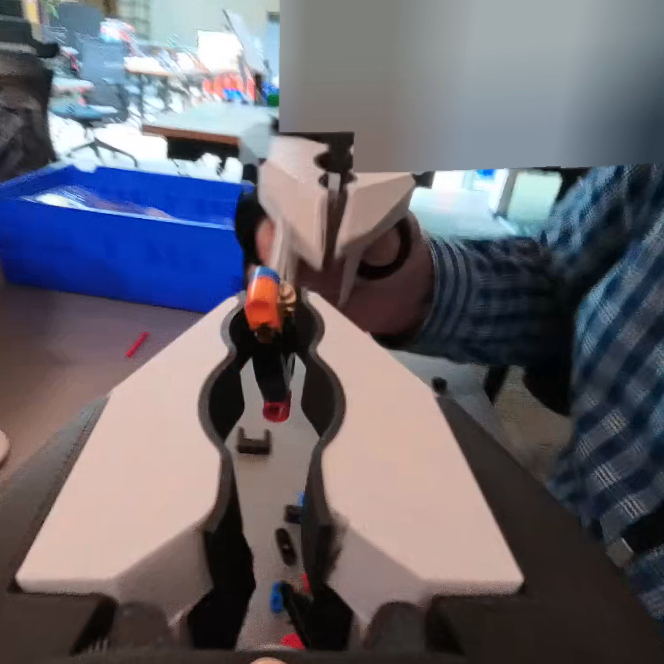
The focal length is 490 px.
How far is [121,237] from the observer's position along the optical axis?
19.05 inches

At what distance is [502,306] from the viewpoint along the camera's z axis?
40.1 centimetres

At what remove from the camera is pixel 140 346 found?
0.454m

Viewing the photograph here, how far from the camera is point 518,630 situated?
2.36 inches

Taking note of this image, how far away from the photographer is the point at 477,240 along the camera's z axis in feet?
1.354

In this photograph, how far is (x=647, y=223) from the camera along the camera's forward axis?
35.6 cm

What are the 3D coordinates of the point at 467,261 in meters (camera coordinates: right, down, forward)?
(0.096, -0.052, 0.384)

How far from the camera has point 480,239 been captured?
1.366 feet

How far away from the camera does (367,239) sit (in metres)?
0.165

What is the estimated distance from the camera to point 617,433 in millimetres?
302
